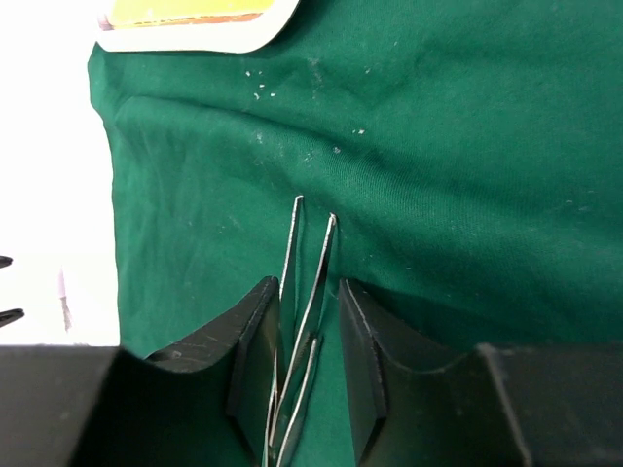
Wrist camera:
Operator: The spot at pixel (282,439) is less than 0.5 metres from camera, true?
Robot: yes
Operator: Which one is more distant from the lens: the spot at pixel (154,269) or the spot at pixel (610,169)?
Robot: the spot at pixel (154,269)
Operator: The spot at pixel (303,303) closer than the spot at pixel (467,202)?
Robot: no
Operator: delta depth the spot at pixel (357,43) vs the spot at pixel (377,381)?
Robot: 0.058 metres
